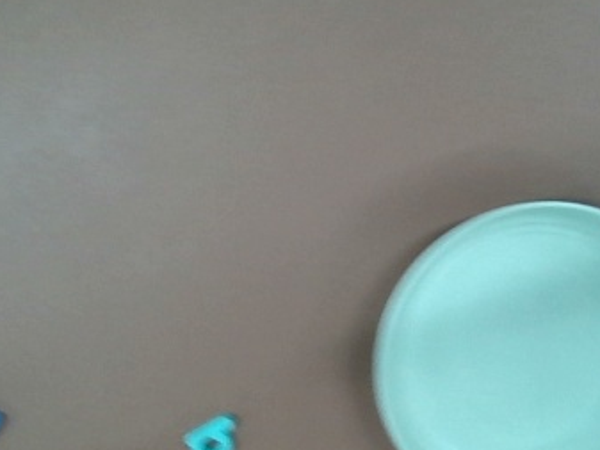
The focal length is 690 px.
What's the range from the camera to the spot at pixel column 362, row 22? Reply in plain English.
It's about 40.3cm away.
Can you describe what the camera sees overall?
The view looks down on a plain greyish-brown surface that is mostly empty. A pale green-blue round plate or shallow dish is partly in view at the right, and a small teal piece shaped like a letter is cut off by the bottom edge. A bit of something dark blue just shows at the left edge.
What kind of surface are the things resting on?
A plain greyish-brown flat surface
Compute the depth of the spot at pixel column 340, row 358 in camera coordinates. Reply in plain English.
Roughly 42.6cm.
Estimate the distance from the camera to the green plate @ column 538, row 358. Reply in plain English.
41.6cm from the camera.
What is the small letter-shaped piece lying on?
The bare brown surface
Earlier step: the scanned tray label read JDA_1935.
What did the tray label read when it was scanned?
JDA_1935
